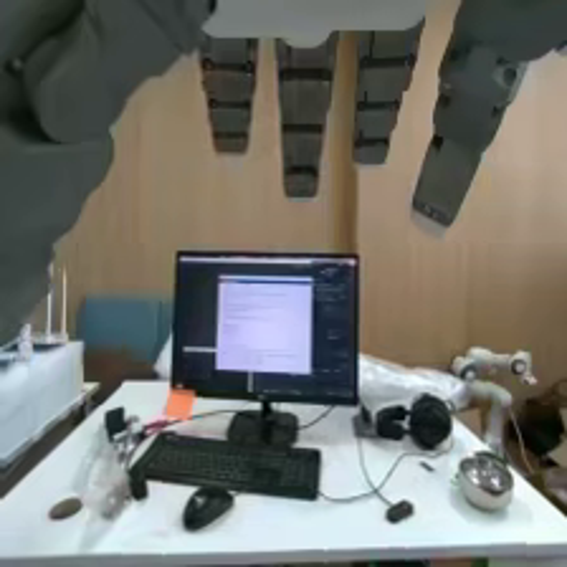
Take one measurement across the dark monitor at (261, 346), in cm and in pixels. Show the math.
Real size ≈ 53.3 cm
Edge pixels: (175, 346), (358, 346)
Apparent size = 358 - 175 = 183 px
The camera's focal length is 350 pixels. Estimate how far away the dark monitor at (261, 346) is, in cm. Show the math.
Distance from the camera = focal length · real size / apparent size = 350 · 53.3 / 183 = 101.9 cm
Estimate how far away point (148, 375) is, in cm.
224.8
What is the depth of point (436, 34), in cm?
261.8
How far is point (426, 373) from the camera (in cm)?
115.9
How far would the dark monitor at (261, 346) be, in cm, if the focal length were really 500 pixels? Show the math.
Distance from the camera = focal length · real size / apparent size = 500 · 53.3 / 183 = 145.6 cm
